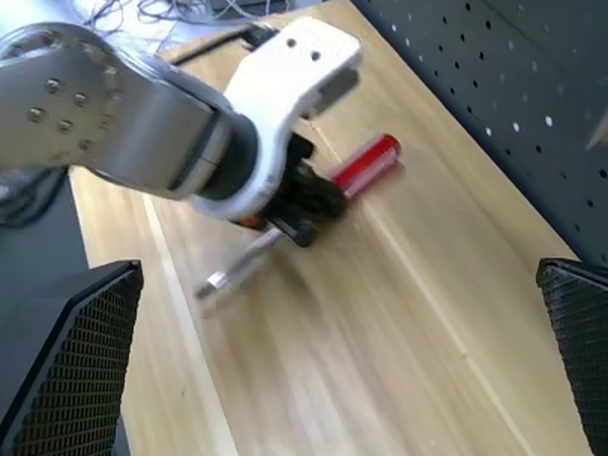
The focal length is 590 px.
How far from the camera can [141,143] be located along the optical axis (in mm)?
242

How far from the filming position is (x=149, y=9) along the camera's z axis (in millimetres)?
1739

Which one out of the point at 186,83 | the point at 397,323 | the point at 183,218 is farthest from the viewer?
the point at 183,218

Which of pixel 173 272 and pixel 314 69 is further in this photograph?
pixel 173 272

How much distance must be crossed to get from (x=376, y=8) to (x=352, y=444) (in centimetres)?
37.0

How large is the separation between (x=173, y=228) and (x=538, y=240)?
23.7 cm

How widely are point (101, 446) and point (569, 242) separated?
13.66 inches

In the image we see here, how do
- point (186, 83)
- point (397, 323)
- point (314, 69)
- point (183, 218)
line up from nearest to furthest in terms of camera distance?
point (186, 83), point (314, 69), point (397, 323), point (183, 218)

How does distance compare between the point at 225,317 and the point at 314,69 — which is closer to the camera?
the point at 314,69

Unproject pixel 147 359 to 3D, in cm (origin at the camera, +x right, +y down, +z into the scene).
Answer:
(-9.1, 7.7, 34.4)

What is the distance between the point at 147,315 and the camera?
14.25 inches

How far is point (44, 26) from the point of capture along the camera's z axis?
198 mm

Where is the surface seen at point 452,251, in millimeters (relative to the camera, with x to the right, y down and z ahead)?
(93, 15, 376)

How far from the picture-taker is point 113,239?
40.0 cm

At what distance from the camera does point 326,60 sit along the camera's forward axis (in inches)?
11.83

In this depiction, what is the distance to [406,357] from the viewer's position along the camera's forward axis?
335mm

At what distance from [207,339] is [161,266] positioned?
0.07 m

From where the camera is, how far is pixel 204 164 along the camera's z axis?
0.27m

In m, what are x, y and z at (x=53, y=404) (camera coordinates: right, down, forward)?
(-0.029, 0.021, 0.068)

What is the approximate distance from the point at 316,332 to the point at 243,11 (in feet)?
4.88

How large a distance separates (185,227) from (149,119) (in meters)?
0.17

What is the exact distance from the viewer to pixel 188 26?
1668mm

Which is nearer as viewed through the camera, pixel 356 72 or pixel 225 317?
pixel 356 72
